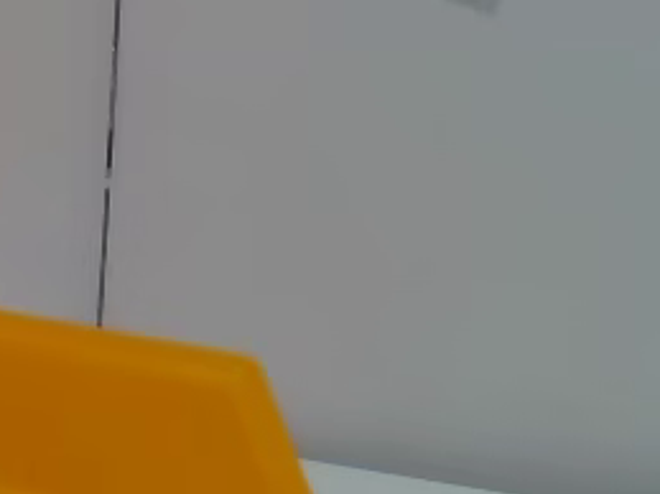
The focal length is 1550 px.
what is distance of the surface at (34, 90) to the camera
In cm, please. Roughly is fine. Just the number. 80
Measure the straight-line distance from the surface at (258, 329) to the surface at (34, 90). In cm, please. Roughly is fine. Just the number. 18
Compute the depth of the surface at (330, 44) in camera coordinates. In cm, please. Roughly is fine. Just the number. 84
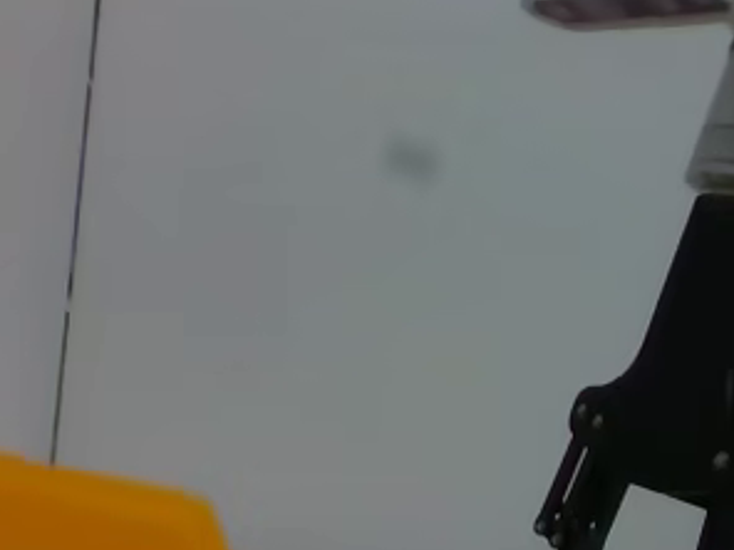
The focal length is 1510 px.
what is distance of the surface at (437, 169) to the camera
In cm, please. Roughly is fine. Just the number. 86
Measure the straight-line distance from the surface at (192, 53) to the surface at (544, 97). In cm, please. Roughly is fine. Just the number. 20
Compute the depth of the surface at (469, 348) in camera coordinates. In cm, please. Roughly is fine. Just the number. 86
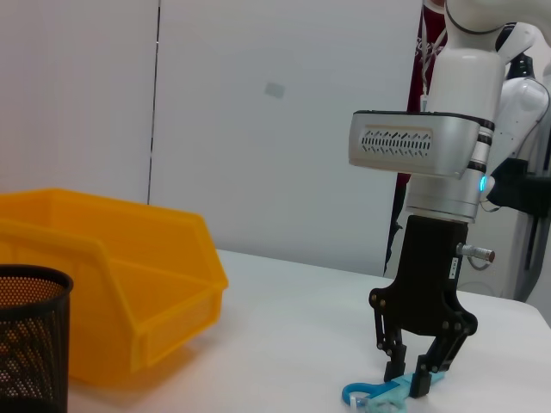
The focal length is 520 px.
what is distance of the surface at (204, 334) to the camera
In cm, please. Roughly is fine. Just the number. 52
Measure the straight-line distance from the surface at (319, 372) to the surface at (500, 336). In cm, please. Roughly is fine. Just the number. 25
Compute the depth of the surface at (489, 138) in camera coordinates. In cm, please. Roughly is fine. Just the number. 41
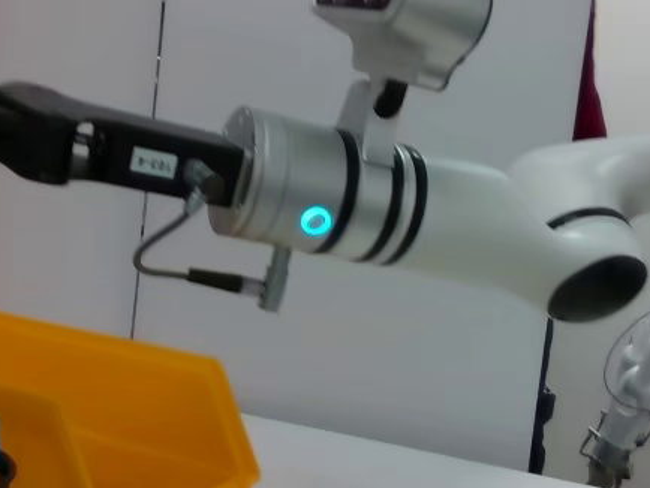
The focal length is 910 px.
what is distance of the surface at (355, 340) to the camera
In cm, please. Roughly is fine. Just the number. 87
Measure the straight-line distance from the surface at (424, 126) to the surface at (255, 313). In cm, please. Roughly is fine. Just the number. 24
Compute the depth of the surface at (456, 455) in camera coordinates. In cm, please. Roughly is fine. Just the number. 85
